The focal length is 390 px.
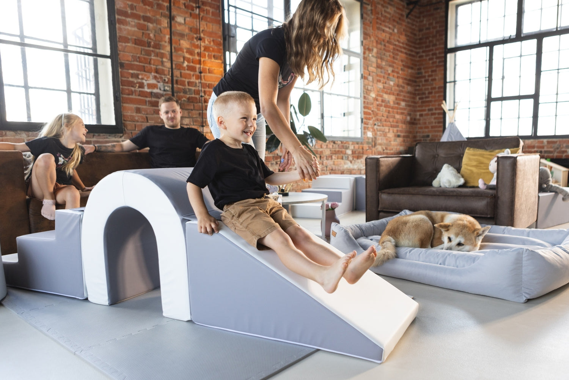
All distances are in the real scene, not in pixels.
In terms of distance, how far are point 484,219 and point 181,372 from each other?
2.81 metres

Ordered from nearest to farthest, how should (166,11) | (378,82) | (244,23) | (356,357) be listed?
(356,357) < (166,11) < (244,23) < (378,82)

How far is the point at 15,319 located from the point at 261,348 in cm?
121

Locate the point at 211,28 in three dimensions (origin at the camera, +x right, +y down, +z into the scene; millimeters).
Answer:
(-852, -1885, 4586)

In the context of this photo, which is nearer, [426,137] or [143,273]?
[143,273]

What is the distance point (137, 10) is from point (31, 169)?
6.57 feet

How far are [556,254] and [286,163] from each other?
1.47 m

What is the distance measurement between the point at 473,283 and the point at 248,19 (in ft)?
14.1

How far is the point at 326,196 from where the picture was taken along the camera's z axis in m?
3.33

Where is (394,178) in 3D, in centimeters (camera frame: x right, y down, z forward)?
(110, -11, 392)

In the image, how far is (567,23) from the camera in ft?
21.9

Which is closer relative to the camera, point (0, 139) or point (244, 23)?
point (0, 139)

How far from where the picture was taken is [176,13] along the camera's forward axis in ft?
14.0

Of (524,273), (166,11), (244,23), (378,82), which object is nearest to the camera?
(524,273)

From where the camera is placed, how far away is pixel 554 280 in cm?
199

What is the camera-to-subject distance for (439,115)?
7949 millimetres

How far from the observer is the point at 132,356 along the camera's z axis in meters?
1.46

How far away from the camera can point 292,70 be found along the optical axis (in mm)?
1752

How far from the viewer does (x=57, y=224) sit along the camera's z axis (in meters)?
2.09

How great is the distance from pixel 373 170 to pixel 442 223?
4.45ft

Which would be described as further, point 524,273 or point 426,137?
point 426,137

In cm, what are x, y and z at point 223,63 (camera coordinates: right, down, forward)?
(-73, -152, 473)

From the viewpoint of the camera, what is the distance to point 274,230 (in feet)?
5.04
